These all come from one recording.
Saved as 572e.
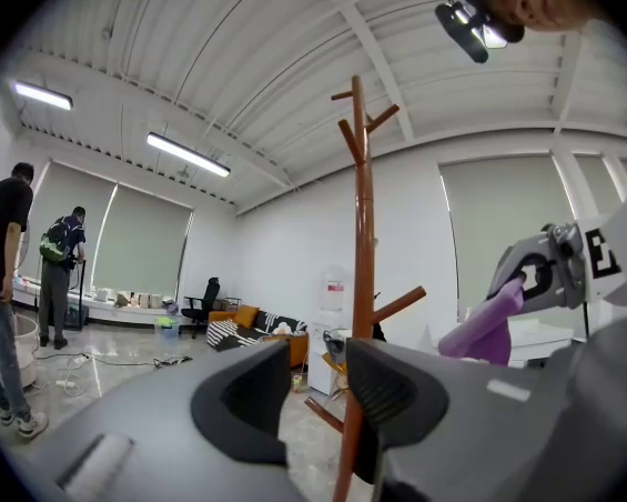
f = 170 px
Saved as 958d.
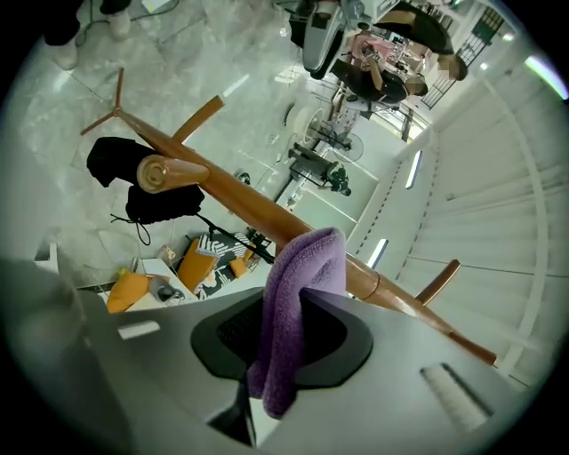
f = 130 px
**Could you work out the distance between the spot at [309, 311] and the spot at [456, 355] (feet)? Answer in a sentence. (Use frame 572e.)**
The spot at [456, 355] lies at a distance from the spot at [309, 311] of about 7 feet.

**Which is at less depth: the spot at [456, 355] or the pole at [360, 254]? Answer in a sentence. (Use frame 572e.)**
Between the spot at [456, 355] and the pole at [360, 254], the lens is nearest to the spot at [456, 355].

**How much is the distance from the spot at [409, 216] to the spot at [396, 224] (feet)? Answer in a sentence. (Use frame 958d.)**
The real-world distance between the spot at [409, 216] and the spot at [396, 224] is approximately 1 foot.

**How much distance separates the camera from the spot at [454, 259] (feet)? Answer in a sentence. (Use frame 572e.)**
By my estimate, the spot at [454, 259] is 4 feet from the camera.

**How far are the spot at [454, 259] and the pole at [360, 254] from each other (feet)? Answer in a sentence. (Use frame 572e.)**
From the spot at [454, 259] to the pole at [360, 254] it is 5 feet.

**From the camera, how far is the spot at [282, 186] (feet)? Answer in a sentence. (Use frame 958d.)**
The camera is separated from the spot at [282, 186] by 12 feet.

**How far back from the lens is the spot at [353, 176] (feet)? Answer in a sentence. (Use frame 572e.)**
The image puts the spot at [353, 176] at a depth of 7 feet.

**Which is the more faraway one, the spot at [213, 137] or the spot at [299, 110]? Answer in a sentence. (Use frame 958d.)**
Of the pair the spot at [213, 137] and the spot at [299, 110], the one farther out is the spot at [299, 110].

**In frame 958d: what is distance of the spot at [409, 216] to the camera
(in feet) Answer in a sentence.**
The depth at the spot at [409, 216] is 7 feet.

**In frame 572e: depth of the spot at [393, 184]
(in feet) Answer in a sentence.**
Relative to the camera, the spot at [393, 184] sits at a depth of 6 feet.

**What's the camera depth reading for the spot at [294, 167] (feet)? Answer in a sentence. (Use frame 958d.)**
Relative to the camera, the spot at [294, 167] sits at a depth of 11 feet.

